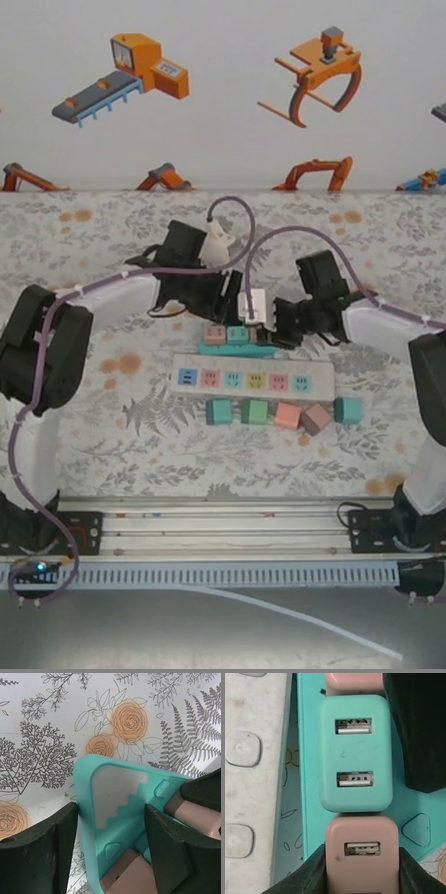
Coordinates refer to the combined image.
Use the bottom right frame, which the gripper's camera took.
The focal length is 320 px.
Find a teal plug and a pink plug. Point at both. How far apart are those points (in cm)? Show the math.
Teal plug: pixel (354, 753), depth ≈ 10.8 cm
Pink plug: pixel (362, 884), depth ≈ 11.2 cm
Offset across the image ≈ 4.5 cm
Depth offset = 11.2 − 10.8 = 0.4 cm
Total distance = √(offset across the image² + depth offset²) = √(4.5² + 0.4²) = 4.5 cm
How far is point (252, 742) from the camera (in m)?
0.145
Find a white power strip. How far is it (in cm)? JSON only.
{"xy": [252, 742], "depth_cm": 14.5}
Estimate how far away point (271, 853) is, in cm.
14.9
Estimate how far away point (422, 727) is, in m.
0.113
